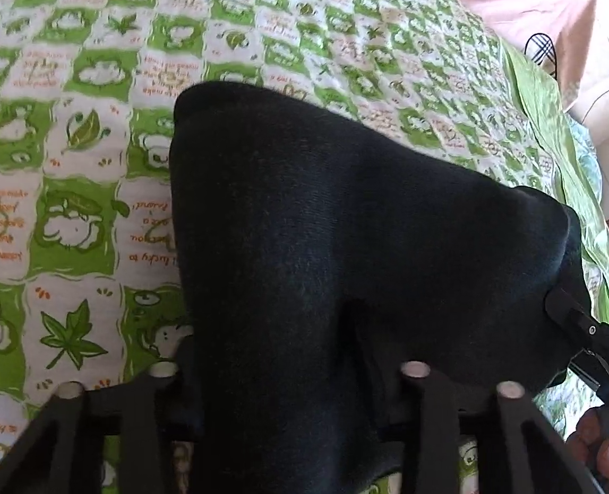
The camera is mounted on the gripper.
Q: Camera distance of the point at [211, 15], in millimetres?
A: Roughly 191 millimetres.
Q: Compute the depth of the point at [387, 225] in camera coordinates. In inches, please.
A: Roughly 4.8 inches.
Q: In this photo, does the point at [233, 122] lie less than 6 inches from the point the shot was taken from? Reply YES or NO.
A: YES.
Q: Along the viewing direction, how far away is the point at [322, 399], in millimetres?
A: Roughly 90 millimetres.
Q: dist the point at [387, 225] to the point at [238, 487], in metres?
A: Roughly 0.103 metres.
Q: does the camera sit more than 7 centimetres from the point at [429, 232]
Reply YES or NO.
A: YES.
